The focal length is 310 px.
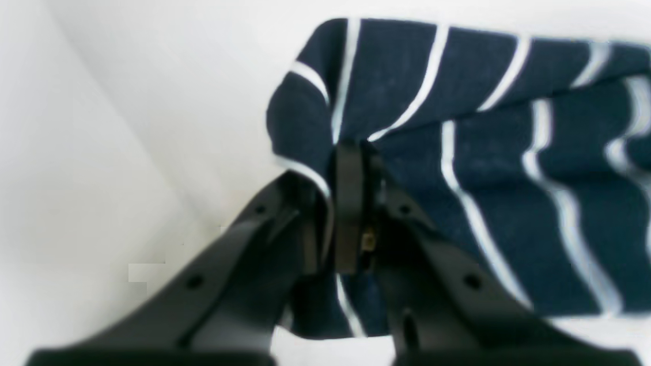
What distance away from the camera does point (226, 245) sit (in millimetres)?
74

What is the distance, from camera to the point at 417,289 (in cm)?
7.4

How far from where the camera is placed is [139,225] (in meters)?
0.61

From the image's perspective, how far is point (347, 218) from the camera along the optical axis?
9.9 centimetres

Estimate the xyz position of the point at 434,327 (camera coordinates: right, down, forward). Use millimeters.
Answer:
(23, 31, 66)

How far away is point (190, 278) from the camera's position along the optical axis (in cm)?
6.5

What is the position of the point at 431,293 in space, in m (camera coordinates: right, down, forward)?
(0.023, 0.024, 0.067)

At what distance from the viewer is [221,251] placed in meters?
0.07

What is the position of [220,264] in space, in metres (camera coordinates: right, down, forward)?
(-0.023, 0.018, 0.068)

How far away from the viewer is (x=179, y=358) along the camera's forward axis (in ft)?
0.14

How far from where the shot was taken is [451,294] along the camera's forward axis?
60 millimetres

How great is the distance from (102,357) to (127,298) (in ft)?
2.18

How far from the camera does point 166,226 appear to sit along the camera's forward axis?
2.173ft
